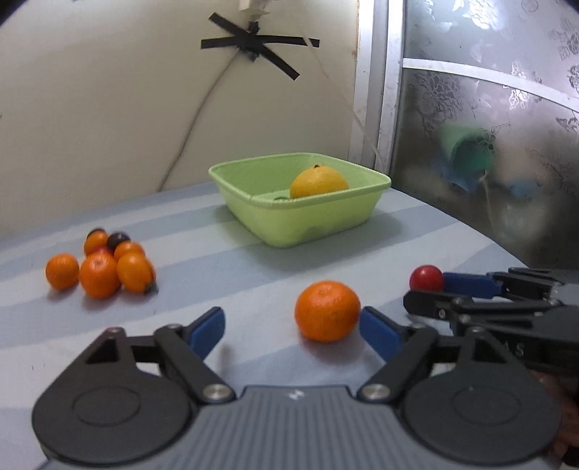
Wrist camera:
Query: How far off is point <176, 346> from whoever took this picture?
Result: ~8.2 cm
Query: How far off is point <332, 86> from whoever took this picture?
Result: ~49.3 cm
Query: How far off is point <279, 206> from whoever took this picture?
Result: ~21.2 cm
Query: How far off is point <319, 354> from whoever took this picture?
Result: ~15.7 cm
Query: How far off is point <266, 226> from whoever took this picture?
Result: ~23.7 cm
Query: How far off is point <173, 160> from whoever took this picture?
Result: ~41.3 cm
